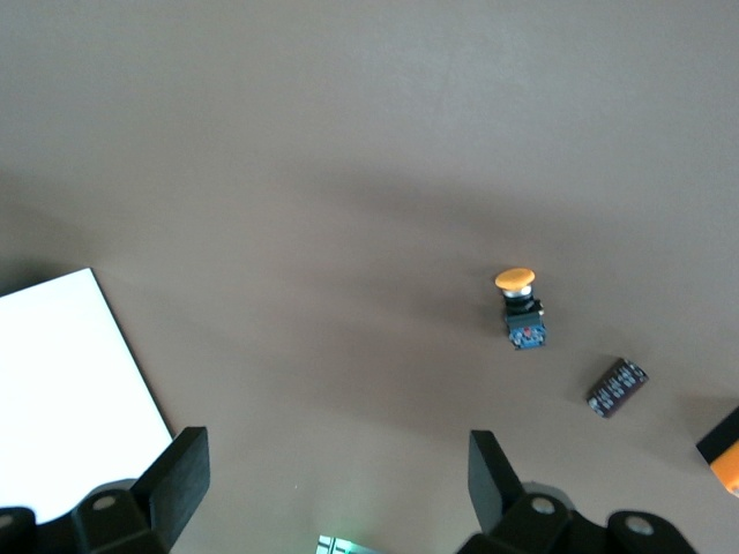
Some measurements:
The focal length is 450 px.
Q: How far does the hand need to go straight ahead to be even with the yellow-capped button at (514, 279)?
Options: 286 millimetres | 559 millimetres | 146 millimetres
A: 286 millimetres
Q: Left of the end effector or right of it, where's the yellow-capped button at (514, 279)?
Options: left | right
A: right
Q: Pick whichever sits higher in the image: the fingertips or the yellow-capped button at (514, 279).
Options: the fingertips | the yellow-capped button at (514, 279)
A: the yellow-capped button at (514, 279)
